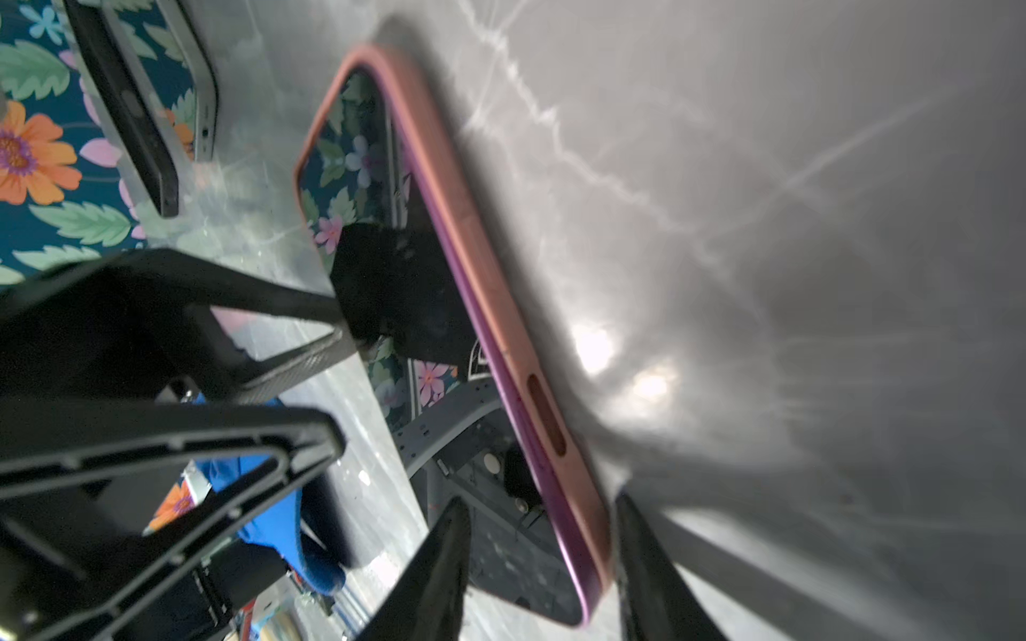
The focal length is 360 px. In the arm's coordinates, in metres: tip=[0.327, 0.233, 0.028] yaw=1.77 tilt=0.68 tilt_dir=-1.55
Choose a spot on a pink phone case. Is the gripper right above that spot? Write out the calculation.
Pink phone case: at (575, 506)
Spot straight below the gripper: (539, 505)
Error right in the image: about 0.010 m
Error up in the image: about 0.005 m
Image right, in the arm's axes = (cos(yaw), sin(yaw)) = (cos(1.77), sin(1.77)) = (-0.198, 0.980)
Image up, in the arm's axes = (-sin(yaw), cos(yaw)) = (-0.980, -0.198)
Move = error right * image right + error up * image up = 0.010 * (-0.198, 0.980) + 0.005 * (-0.980, -0.198) = (-0.007, 0.009) m
New position = tip + move = (0.327, 0.233) + (-0.007, 0.009) = (0.320, 0.242) m
Length of the move = sqrt((-0.007)^2 + 0.009^2) = 0.011 m
Lined up (within 0.02 m)? 0.011 < 0.02, so yes
